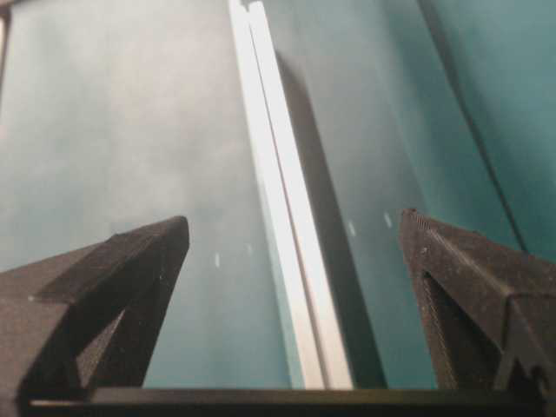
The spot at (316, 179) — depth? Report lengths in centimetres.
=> 48.0 centimetres.
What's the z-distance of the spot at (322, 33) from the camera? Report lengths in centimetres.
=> Approximately 55.7 centimetres.
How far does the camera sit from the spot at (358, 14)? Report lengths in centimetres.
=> About 55.8 centimetres from the camera.
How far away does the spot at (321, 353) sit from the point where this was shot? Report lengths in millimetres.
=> 378 millimetres, roughly.
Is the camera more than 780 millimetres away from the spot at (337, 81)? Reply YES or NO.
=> NO
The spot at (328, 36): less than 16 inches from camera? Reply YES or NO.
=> NO
